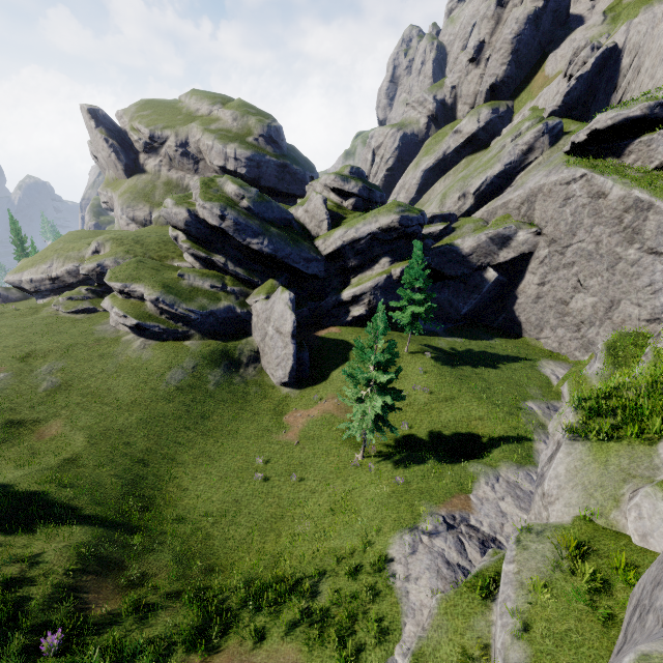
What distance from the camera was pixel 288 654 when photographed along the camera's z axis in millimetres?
11031

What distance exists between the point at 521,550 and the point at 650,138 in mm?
38675

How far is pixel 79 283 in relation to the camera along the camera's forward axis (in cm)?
4316

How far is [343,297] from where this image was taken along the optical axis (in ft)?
121

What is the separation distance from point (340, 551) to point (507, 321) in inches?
1369

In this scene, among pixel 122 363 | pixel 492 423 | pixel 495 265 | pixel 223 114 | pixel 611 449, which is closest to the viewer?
pixel 611 449

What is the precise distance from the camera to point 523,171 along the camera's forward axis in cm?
4531

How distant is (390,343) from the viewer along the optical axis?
1878 centimetres

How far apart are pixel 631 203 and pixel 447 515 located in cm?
3034

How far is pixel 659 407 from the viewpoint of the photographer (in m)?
11.8

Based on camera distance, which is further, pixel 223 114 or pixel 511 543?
pixel 223 114

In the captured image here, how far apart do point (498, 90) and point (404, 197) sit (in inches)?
1019

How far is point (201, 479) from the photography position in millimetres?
22406

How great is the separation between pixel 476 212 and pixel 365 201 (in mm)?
15413

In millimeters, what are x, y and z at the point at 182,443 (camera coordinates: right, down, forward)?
(-11127, 8413, 24812)

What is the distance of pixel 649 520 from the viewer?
946cm

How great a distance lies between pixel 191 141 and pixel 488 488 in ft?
211

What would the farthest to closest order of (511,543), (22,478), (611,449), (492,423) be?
(492,423), (22,478), (611,449), (511,543)

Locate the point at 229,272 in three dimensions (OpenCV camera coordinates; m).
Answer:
(-11.43, -6.55, 37.12)

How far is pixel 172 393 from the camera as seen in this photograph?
1105 inches

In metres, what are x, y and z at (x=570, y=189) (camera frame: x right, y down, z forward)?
(23.14, -13.80, 32.12)

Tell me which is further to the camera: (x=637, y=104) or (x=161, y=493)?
(x=637, y=104)

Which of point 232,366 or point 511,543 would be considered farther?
point 232,366
